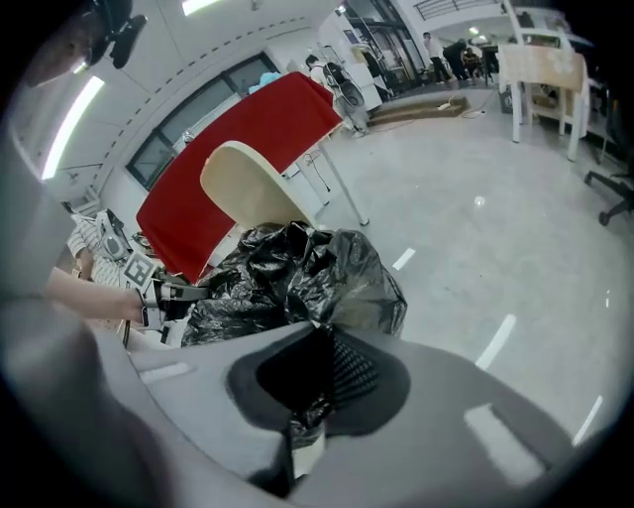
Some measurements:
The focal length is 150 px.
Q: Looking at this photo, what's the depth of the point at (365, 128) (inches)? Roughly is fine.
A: 93 inches
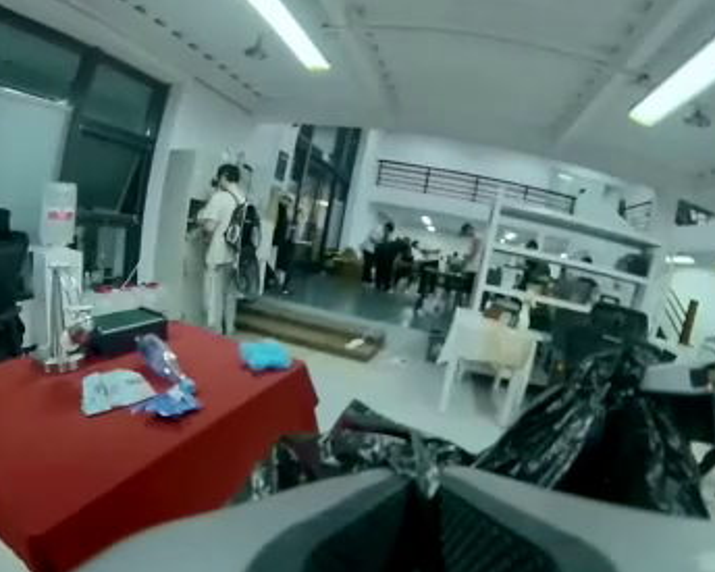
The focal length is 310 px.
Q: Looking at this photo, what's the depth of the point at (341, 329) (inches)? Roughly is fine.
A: 145 inches
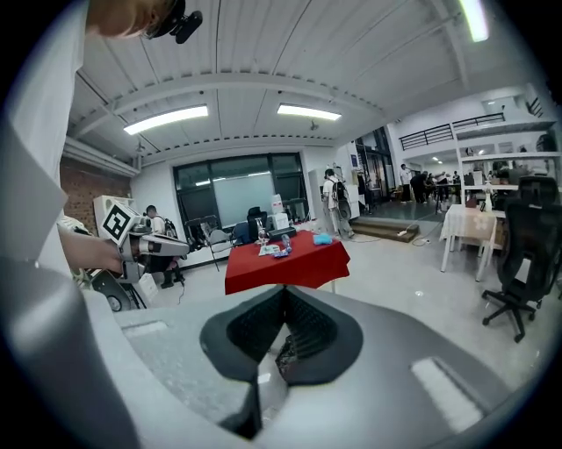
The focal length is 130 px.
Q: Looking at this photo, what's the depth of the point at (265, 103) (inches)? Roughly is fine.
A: 73 inches
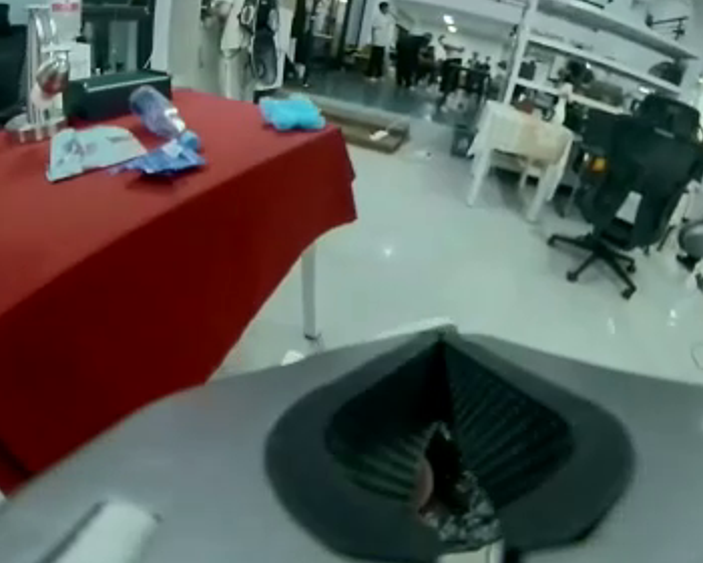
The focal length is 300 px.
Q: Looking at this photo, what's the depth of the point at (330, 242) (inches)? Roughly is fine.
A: 65 inches
